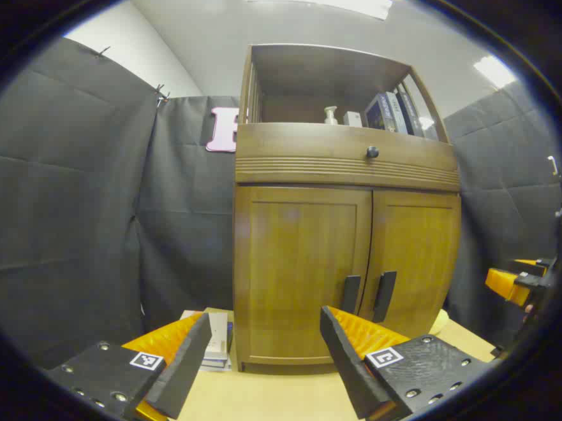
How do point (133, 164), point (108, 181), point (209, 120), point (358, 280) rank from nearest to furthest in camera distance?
1. point (358, 280)
2. point (108, 181)
3. point (133, 164)
4. point (209, 120)

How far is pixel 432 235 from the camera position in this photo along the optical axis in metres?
0.403

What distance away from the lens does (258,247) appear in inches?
16.42

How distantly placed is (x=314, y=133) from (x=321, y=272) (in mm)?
351

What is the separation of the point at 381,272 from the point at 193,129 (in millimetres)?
1141

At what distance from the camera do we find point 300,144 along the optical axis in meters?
0.427

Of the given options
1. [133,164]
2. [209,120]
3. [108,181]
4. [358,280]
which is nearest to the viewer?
[358,280]

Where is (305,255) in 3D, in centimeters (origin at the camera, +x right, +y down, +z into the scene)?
(5.4, 10.8, 41.8)

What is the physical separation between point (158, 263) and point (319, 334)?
2.674 ft

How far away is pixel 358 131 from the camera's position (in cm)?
42.4

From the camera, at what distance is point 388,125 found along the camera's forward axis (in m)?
0.555

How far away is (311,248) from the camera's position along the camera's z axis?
16.48 inches

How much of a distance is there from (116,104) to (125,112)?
86 mm

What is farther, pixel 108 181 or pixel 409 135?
pixel 108 181

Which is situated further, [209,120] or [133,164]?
[209,120]

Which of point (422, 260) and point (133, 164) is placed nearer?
point (422, 260)

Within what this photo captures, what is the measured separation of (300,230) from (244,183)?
163 millimetres

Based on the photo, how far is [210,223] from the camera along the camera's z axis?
36.15 inches

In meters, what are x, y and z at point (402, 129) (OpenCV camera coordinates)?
(0.407, -0.301, 0.534)

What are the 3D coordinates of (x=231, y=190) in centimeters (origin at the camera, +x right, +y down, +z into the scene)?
(-23.6, -10.9, 95.8)

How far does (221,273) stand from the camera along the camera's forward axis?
35.48 inches

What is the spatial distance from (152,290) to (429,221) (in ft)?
3.817

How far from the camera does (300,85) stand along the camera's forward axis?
726mm
